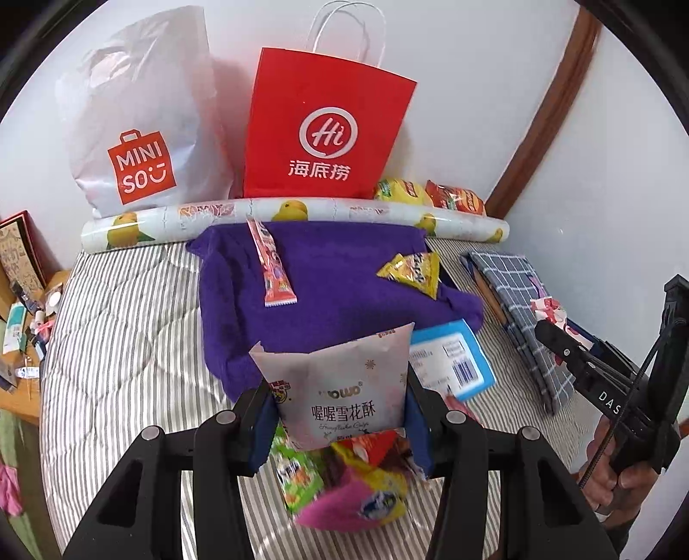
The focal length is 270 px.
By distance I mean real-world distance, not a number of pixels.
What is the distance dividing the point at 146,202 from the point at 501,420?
0.567m

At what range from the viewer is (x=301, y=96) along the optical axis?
26.8cm

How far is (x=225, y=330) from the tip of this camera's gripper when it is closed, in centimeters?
15.0

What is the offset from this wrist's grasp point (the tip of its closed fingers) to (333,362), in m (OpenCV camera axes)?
(-0.002, -0.012, -0.036)

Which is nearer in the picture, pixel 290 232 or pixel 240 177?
pixel 290 232

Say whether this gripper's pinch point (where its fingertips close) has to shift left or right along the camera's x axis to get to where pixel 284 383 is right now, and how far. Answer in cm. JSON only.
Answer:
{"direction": "left", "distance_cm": 2.0}

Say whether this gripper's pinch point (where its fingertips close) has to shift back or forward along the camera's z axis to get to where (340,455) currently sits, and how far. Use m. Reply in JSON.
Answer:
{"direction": "forward", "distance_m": 0.047}

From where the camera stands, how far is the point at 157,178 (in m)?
0.261

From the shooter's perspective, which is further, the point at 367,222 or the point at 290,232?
the point at 367,222

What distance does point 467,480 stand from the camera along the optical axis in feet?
0.161

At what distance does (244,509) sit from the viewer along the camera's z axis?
16.5 centimetres

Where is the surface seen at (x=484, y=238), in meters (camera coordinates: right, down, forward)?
(0.336, -0.143, 0.538)

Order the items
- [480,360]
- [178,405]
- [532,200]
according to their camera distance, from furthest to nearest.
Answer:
[532,200] > [480,360] > [178,405]

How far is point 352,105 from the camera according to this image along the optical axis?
294mm

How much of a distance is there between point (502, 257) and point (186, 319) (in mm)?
582

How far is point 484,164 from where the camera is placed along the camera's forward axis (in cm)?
57.2

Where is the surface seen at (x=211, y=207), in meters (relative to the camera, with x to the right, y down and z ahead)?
(-0.172, -0.122, 0.309)

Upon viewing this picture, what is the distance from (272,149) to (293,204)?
9.0 centimetres

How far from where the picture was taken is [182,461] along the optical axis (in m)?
0.061

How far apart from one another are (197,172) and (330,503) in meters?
0.392

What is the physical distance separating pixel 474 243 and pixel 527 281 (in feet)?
0.509

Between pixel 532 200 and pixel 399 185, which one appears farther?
pixel 532 200

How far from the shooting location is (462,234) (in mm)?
508

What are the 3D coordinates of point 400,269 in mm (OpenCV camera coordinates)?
(87, -43, 370)

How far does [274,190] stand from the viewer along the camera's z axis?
0.383 meters

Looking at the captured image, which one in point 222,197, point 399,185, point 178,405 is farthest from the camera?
point 399,185

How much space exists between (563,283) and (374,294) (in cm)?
56.4
